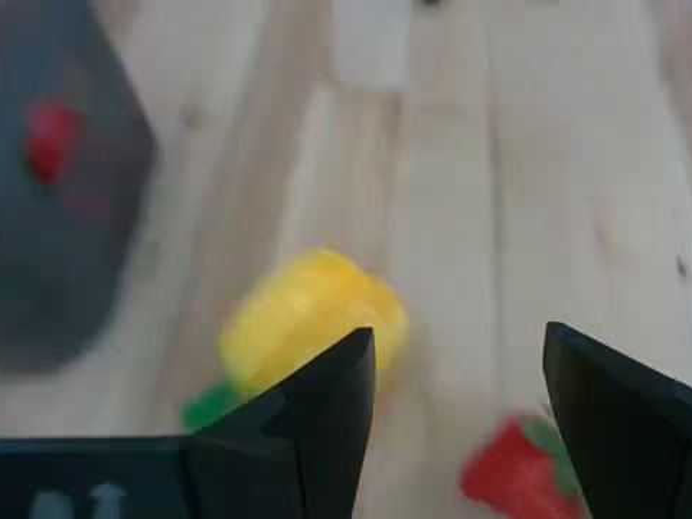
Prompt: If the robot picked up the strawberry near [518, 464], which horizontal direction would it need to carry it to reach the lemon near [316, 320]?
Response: Left

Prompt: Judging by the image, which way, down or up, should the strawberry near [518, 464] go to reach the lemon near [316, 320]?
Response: Up

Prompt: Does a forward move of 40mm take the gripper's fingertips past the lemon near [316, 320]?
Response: Yes

